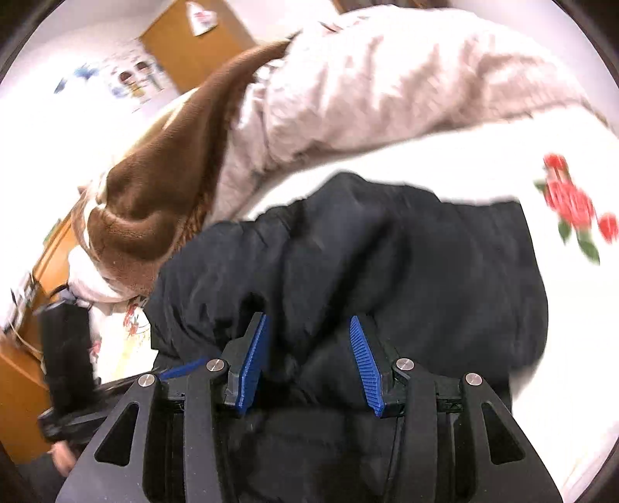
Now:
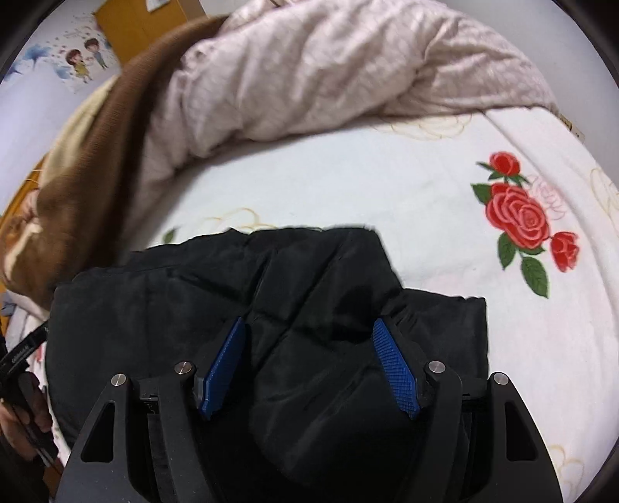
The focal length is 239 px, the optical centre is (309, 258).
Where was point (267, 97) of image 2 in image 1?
[349, 108]
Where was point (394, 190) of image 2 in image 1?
[475, 187]
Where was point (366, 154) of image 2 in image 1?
[444, 158]
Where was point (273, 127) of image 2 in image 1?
[356, 136]
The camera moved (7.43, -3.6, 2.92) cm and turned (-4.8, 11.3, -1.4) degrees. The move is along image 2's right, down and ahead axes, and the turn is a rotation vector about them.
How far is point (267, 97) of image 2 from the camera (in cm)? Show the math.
Match in image 1: (349, 108)
Lens distortion: too large to triangulate
Estimated depth ≈ 30.4 cm
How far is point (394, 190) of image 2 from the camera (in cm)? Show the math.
Match in image 1: (475, 187)
Lens distortion: too large to triangulate
Estimated depth ≈ 25.3 cm
